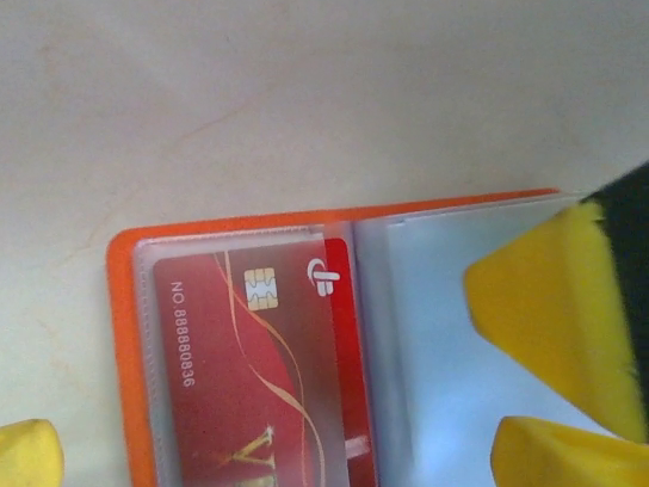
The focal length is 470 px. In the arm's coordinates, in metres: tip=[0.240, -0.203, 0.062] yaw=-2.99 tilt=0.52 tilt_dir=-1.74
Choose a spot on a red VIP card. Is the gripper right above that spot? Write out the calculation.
Red VIP card: pixel (243, 424)
Going straight down, the gripper lands at: (254, 403)
Gap right in the picture ≈ -0.003 m
Gap up in the picture ≈ -0.005 m
Picture right, in the arm's axes = (cos(yaw), sin(yaw)) = (cos(-2.99), sin(-2.99)) = (-0.989, -0.151)
Picture up, in the arm's axes = (-sin(yaw), cos(yaw)) = (0.151, -0.989)
Move = gap right × picture right + gap up × picture up = -0.003 × (-0.989, -0.151) + (-0.005) × (0.151, -0.989) = (0.002, 0.005) m
New position = tip + move = (0.240, -0.203) + (0.002, 0.005) = (0.242, -0.198) m
Length of the move = √(0.002² + 0.005²) = 0.005 m
Lined up (within 0.02 m)? 0.005 < 0.02, so yes
